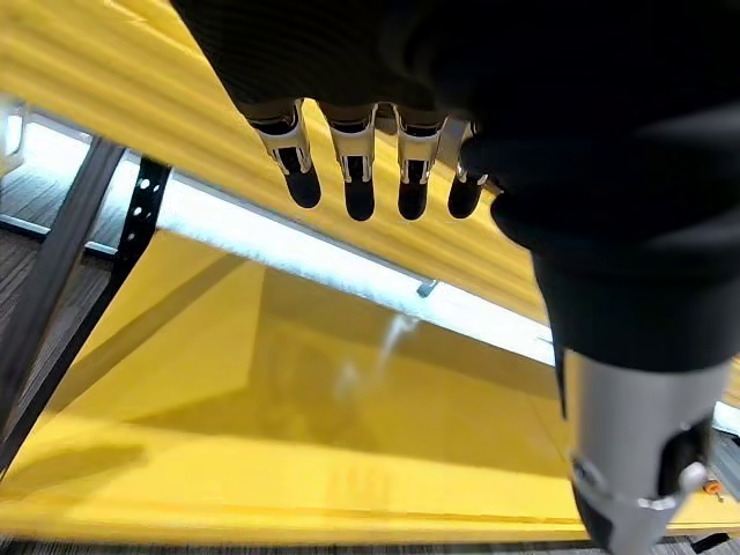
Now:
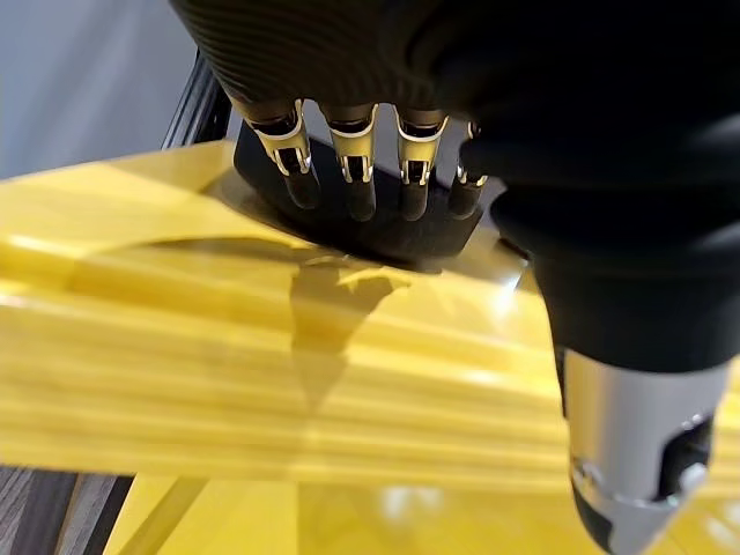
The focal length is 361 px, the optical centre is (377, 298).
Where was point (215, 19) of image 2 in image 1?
on the gripper
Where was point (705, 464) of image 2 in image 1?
on the gripper
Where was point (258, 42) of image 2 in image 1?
on the gripper
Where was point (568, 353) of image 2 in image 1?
on the gripper
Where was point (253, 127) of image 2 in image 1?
on the gripper
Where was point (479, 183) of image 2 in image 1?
on the gripper
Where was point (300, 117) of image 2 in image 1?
on the gripper
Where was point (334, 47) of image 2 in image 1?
on the gripper
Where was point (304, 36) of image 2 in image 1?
on the gripper
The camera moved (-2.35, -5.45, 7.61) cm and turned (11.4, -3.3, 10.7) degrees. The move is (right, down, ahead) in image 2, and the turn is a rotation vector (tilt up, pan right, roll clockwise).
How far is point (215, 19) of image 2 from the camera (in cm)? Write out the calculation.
Match in image 1: it moves with the camera, so can't triangulate
Estimated depth: about 6.4 cm
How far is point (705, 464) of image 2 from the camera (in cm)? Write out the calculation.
Match in image 1: it moves with the camera, so can't triangulate
Estimated depth: about 6.2 cm
